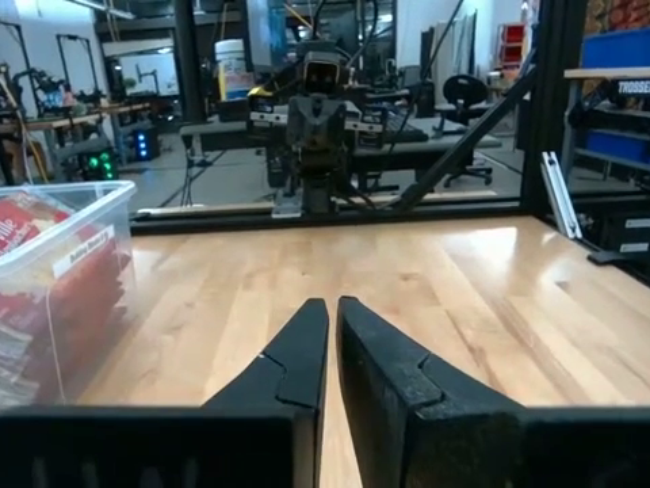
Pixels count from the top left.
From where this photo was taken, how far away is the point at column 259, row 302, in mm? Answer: approx. 515 millimeters
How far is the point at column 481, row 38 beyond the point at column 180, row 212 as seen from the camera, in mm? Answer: approx. 4105 millimeters
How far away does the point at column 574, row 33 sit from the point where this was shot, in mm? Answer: approx. 681 millimeters
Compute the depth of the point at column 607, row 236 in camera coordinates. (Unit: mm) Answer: approx. 785 millimeters
